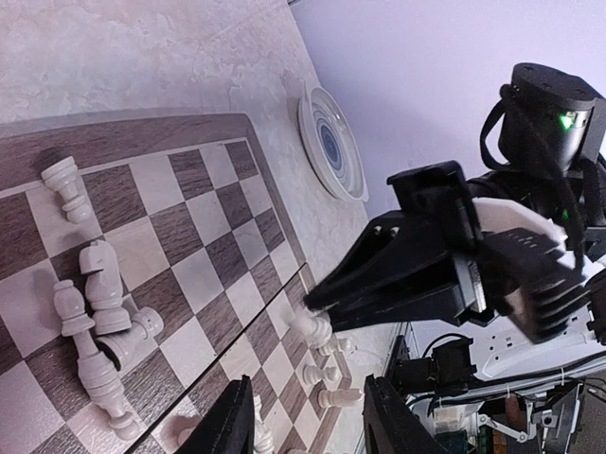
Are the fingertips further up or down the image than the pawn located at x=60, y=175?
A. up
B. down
B
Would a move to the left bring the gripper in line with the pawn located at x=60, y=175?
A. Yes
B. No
A
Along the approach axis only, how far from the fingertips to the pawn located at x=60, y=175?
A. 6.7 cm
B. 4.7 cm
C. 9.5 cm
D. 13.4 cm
B
